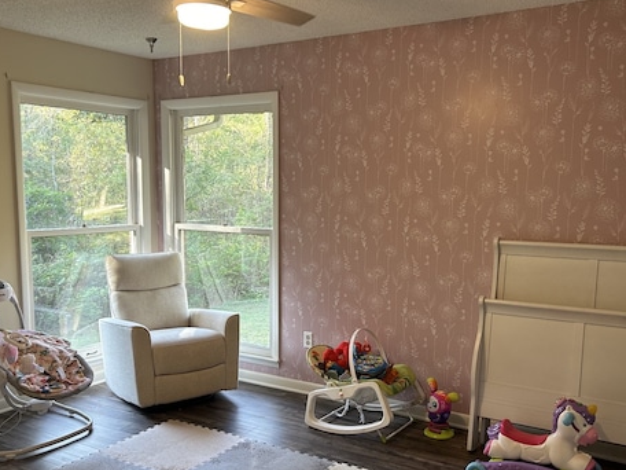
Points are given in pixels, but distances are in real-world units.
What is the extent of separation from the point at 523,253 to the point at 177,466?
86.6 inches

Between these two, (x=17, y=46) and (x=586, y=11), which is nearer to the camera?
(x=586, y=11)

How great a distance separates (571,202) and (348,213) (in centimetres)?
142

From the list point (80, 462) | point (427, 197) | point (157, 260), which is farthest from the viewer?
point (157, 260)

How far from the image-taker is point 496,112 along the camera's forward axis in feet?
12.5

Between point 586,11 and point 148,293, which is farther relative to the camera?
point 148,293

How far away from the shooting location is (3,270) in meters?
4.27

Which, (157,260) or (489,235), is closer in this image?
(489,235)

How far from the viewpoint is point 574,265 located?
139 inches

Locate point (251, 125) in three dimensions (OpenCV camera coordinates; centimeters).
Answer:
(-45, -80, 490)

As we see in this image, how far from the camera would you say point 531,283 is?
12.0ft

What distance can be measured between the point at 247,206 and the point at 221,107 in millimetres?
776

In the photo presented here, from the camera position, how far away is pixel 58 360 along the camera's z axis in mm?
3851

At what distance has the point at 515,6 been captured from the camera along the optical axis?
11.9ft

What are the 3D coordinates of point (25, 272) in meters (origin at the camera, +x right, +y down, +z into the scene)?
(-1.90, 0.25, 4.38)

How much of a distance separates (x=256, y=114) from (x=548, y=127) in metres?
2.13

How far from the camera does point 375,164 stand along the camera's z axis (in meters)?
4.25

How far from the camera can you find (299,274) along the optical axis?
4642mm

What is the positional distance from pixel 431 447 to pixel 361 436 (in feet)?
1.34

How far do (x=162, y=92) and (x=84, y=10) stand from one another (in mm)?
1502

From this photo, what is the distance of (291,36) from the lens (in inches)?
172

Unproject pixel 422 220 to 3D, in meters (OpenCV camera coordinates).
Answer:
(0.68, -0.09, 4.09)

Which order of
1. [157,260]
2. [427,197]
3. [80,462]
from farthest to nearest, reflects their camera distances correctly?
[157,260]
[427,197]
[80,462]
